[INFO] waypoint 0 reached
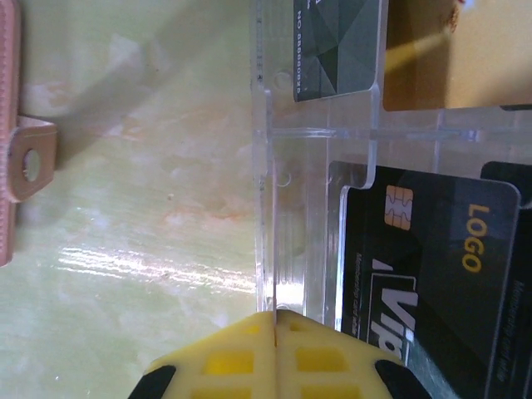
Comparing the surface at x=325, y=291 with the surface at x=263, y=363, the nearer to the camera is the surface at x=263, y=363.
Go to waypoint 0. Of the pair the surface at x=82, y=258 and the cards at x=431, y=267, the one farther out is the surface at x=82, y=258.
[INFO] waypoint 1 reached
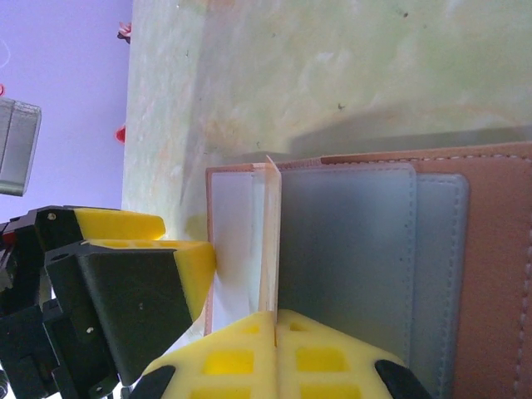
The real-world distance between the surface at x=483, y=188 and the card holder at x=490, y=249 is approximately 12 mm.
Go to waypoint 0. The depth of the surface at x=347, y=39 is 84 mm.
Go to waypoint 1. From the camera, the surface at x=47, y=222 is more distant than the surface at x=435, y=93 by 129 mm.
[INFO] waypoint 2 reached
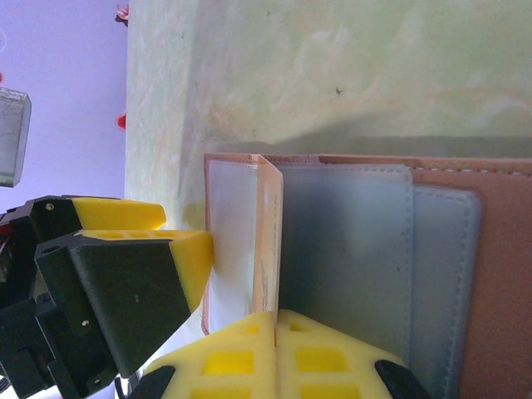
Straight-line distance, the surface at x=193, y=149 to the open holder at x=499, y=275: 186 mm.
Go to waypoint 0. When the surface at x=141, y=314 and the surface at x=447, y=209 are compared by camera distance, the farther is the surface at x=141, y=314.
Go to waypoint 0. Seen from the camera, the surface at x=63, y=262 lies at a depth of 142 mm.
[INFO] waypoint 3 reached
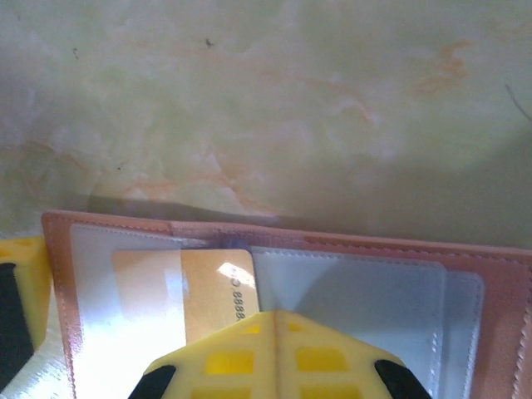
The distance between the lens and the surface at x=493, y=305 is 83 mm.
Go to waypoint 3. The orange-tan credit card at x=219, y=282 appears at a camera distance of 107 mm.
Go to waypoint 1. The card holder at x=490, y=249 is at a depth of 63 mm.
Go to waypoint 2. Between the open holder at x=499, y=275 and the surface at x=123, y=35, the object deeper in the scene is the surface at x=123, y=35.
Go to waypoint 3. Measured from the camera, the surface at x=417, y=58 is 79 mm away.
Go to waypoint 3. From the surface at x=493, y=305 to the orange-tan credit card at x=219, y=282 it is 78 mm.
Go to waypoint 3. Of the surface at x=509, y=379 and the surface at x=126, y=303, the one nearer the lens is the surface at x=509, y=379.
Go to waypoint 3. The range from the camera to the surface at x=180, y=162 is 107 mm.
